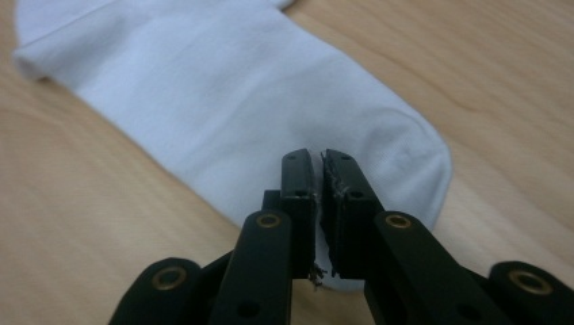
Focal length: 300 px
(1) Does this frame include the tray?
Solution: nope
(2) Give an estimate of the distance between the spot at (244, 244) and the long sock at (224, 102). [cm]
Answer "NOT_FOUND" if you can't see it.
Solution: 6.2
